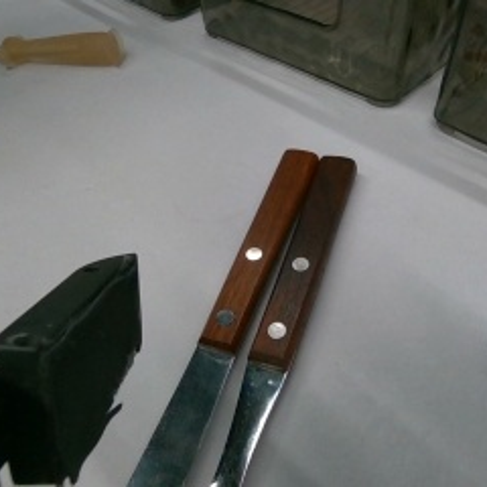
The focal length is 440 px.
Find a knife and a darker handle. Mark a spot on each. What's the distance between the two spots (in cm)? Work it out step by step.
Knife: at (203, 386), depth ~ 13.1 cm
Darker handle: at (299, 276), depth ~ 15.0 cm
Offset across the image ~ 4.3 cm
Depth offset = 15.0 - 13.1 = 1.9 cm
Distance = sqrt(offset across the image**2 + depth offset**2) = sqrt(4.3**2 + 1.9**2) = 4.7 cm
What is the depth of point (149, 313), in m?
0.155
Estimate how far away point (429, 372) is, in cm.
13.5
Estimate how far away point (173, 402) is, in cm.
12.8
